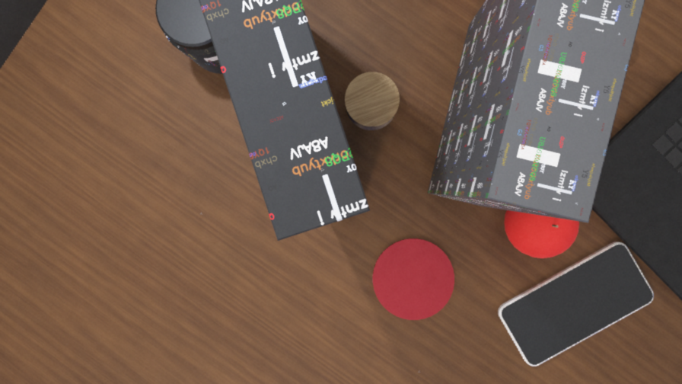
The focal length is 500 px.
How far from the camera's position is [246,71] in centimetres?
24.6

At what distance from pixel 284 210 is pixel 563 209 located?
0.548 ft

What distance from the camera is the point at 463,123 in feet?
1.436

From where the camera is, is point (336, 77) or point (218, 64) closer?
point (218, 64)

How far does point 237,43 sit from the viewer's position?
24.6 centimetres

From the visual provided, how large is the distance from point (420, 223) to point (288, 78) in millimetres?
349

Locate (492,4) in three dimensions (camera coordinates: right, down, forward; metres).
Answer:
(0.133, -0.165, 0.438)

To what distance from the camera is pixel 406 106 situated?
56.1 cm

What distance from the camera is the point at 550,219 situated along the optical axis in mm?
490

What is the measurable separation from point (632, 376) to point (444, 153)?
1.089 ft

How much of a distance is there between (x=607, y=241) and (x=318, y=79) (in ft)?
1.475

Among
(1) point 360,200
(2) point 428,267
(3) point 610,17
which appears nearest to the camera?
(1) point 360,200

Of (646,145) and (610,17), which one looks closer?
(610,17)

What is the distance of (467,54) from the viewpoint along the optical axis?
51.2 cm

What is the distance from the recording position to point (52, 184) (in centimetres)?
57.7

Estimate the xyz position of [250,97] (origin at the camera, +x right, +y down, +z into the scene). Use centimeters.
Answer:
(-4.5, -4.7, 24.6)

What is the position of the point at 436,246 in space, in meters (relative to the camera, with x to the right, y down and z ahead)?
(0.106, 0.061, 0.557)

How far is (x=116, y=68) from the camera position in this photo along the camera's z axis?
1.879ft

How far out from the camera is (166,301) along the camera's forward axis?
22.57 inches

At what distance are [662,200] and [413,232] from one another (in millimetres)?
269

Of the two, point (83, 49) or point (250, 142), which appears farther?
point (83, 49)

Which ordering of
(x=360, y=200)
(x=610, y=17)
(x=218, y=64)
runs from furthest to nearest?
(x=218, y=64)
(x=610, y=17)
(x=360, y=200)

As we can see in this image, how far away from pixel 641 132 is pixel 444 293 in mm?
275
